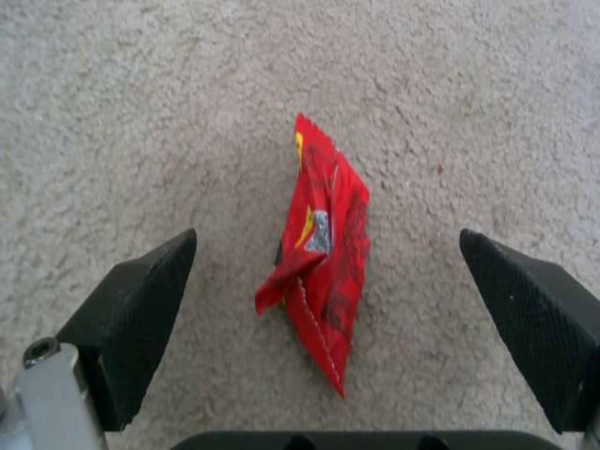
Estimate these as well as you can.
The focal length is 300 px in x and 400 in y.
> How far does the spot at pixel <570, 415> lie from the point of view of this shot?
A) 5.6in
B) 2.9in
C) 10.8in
B
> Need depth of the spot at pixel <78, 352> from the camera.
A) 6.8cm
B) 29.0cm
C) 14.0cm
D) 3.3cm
A
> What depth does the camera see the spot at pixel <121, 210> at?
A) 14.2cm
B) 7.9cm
A
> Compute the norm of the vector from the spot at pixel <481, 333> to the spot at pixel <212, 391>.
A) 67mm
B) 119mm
B
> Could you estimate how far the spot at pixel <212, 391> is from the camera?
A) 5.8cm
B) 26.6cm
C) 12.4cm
C
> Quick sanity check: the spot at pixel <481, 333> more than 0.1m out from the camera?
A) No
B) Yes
B
